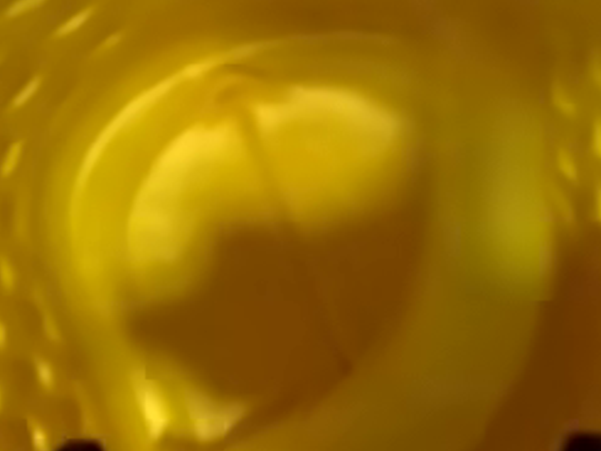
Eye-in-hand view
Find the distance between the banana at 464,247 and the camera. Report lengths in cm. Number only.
24.6
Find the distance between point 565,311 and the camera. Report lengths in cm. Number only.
23.6
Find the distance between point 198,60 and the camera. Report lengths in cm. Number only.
25.1
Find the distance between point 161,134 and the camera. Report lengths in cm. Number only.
25.5
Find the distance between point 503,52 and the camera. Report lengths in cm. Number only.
22.7
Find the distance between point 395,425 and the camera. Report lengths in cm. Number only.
24.9
